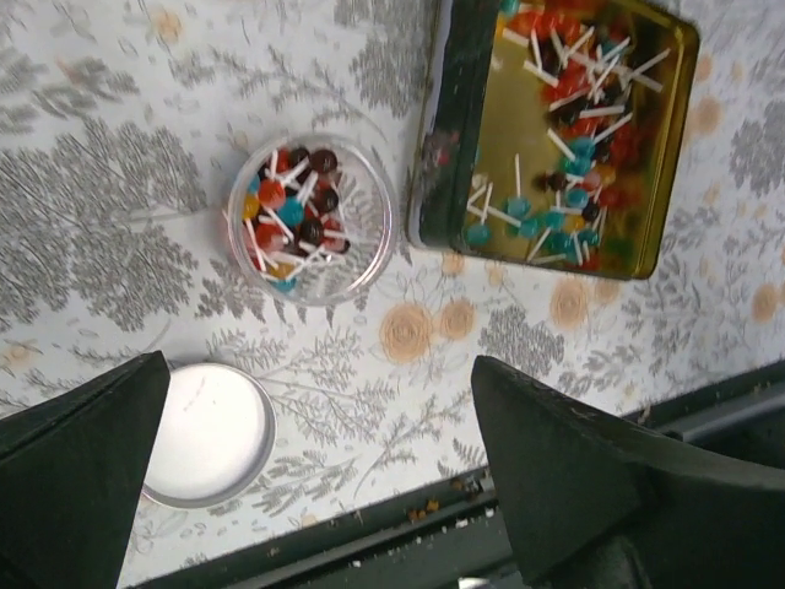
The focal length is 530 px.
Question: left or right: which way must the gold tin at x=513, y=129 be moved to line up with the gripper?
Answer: Left.

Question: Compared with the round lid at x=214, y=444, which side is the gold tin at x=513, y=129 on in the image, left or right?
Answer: Right.

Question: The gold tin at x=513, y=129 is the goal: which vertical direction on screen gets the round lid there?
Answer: Up.

